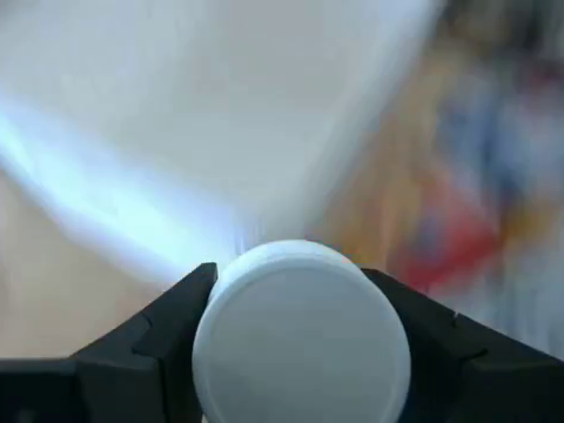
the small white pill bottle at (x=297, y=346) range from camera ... 2.5 inches
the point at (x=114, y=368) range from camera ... 1.7 inches
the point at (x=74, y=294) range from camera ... 14.8 inches
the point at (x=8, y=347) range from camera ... 13.6 inches
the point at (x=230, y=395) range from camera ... 2.5 inches
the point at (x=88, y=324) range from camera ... 14.2 inches
